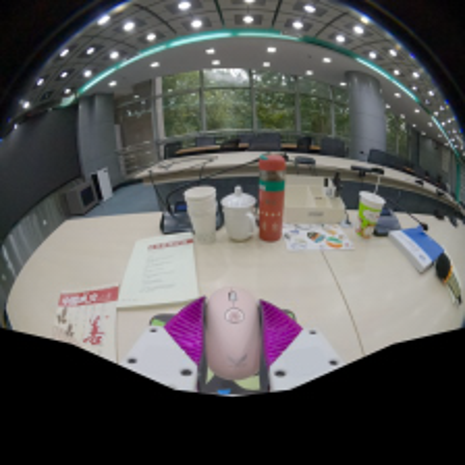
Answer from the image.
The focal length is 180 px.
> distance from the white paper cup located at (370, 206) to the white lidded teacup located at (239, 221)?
373 millimetres.
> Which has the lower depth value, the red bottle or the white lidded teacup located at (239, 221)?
The red bottle.
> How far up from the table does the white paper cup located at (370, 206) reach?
134 millimetres.
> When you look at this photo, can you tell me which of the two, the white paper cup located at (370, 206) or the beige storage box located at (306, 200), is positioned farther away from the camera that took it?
The beige storage box.
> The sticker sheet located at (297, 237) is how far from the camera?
492 millimetres.
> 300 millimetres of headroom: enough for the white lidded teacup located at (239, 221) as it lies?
Yes.
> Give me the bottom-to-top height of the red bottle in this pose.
213 millimetres.
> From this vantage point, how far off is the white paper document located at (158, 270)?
391 millimetres.
